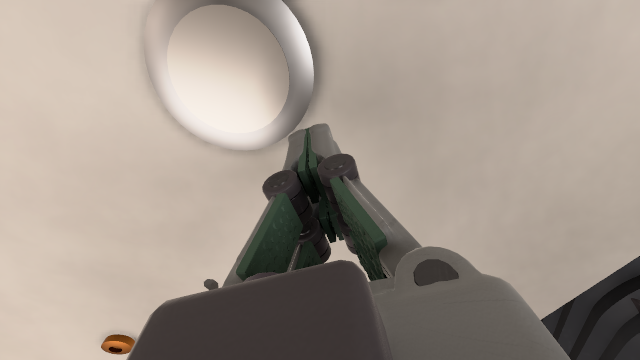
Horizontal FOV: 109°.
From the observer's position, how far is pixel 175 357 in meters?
0.026

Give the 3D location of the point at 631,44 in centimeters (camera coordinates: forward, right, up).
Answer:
(17.9, 24.4, 10.6)

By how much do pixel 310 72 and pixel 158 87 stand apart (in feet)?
0.341

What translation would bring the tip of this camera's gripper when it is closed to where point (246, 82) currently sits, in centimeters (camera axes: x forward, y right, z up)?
(1.6, -5.0, 6.2)

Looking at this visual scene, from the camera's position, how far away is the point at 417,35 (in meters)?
0.163

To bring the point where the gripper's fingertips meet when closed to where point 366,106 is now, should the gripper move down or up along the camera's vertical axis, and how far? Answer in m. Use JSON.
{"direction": "up", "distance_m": 0.057}

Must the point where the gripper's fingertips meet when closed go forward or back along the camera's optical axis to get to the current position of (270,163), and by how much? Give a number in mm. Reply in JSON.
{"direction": "forward", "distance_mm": 67}

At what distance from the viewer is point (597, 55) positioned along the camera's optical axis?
181 mm

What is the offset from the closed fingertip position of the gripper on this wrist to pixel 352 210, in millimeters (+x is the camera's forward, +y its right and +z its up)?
(-66, 9, -12)

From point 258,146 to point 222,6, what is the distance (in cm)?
8.9

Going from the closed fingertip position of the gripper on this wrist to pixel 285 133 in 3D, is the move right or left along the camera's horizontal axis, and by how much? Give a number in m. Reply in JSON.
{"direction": "left", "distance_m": 0.028}

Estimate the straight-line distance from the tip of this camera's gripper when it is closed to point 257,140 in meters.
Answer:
0.072

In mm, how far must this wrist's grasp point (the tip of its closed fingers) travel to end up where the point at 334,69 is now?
87

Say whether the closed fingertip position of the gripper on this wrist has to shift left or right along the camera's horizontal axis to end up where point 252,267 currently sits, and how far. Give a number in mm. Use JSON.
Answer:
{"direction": "left", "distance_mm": 21}

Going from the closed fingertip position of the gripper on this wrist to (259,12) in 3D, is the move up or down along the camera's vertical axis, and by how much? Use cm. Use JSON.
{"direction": "up", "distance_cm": 9.9}

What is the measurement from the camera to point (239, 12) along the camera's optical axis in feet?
0.439

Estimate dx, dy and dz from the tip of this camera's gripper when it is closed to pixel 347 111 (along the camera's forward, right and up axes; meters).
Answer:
(0.050, 0.021, 0.053)

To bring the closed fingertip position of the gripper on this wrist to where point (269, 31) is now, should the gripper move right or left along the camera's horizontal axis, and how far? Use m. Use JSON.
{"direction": "left", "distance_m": 0.032}

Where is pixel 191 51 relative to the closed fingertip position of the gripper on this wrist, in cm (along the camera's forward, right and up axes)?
(0.5, -8.0, 7.7)

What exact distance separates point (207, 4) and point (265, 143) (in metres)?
0.091
